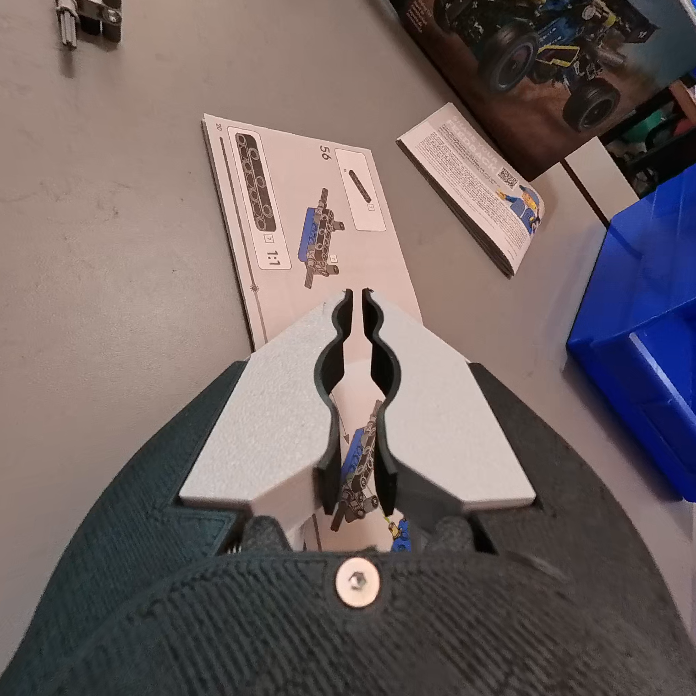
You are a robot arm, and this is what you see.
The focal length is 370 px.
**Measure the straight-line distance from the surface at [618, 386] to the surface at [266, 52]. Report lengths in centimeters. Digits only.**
34.3

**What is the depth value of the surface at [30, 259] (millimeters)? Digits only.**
132

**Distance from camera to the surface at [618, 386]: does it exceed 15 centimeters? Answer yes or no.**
Yes

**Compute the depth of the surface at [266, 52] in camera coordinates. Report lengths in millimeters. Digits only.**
215

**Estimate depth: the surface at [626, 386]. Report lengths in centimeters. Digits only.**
27.2

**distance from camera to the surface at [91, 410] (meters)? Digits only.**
0.131

